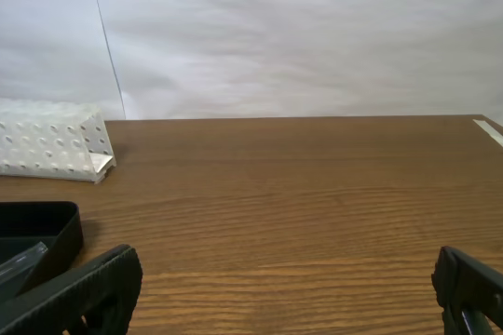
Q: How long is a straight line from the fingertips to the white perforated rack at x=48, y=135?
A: It's 43.0 cm.
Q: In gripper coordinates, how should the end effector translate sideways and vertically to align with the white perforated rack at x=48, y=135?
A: Go 31.3 cm left and 7.2 cm down.
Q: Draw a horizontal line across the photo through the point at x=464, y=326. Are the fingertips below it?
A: No.
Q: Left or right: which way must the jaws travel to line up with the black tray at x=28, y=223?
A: Left for the black tray at x=28, y=223.
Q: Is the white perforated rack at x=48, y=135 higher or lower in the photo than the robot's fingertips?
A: The white perforated rack at x=48, y=135 is higher in the photo.
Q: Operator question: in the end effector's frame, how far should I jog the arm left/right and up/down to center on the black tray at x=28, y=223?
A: Move the gripper 27.5 cm left and 12.6 cm down.
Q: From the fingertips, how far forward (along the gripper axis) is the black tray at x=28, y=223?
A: Close to 17.5 cm.
